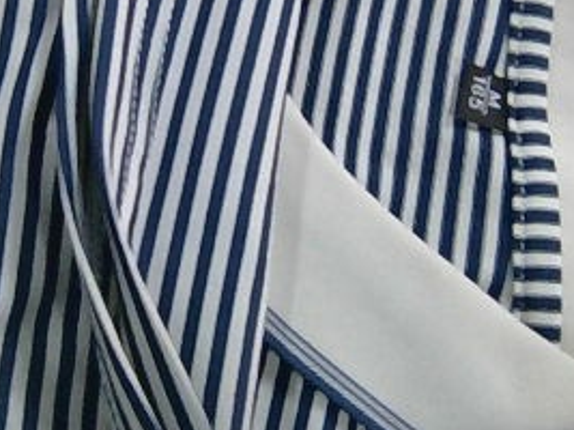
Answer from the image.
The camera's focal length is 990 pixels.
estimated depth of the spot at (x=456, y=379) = 22.6cm
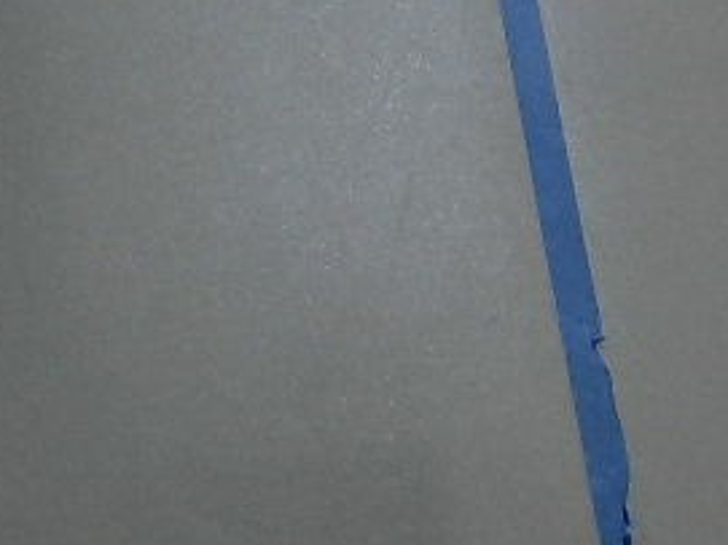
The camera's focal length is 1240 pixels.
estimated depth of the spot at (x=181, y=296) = 29.2cm
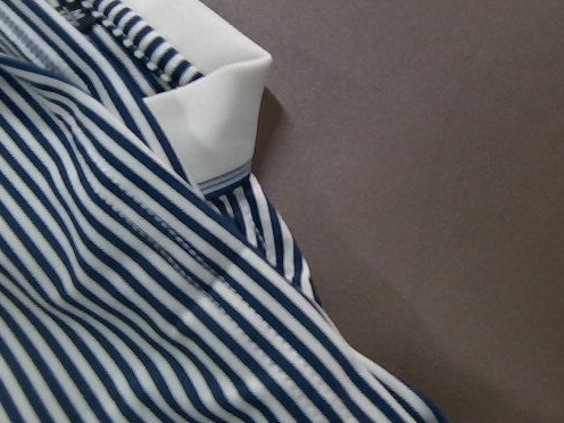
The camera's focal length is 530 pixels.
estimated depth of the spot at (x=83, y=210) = 16.1cm
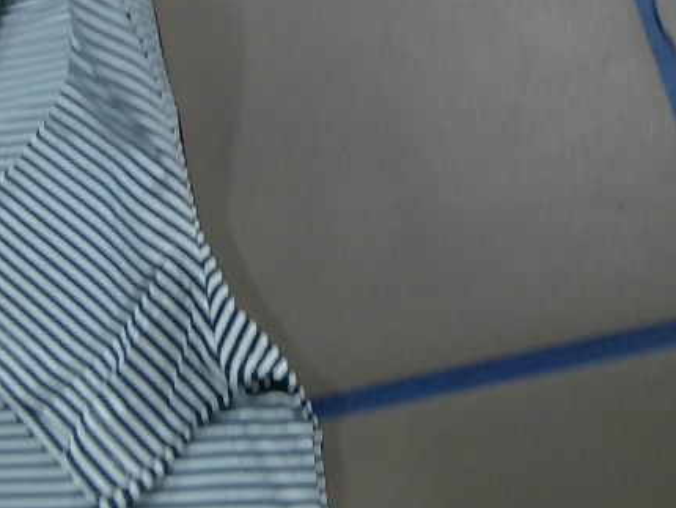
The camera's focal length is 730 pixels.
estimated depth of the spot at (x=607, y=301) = 26.8cm
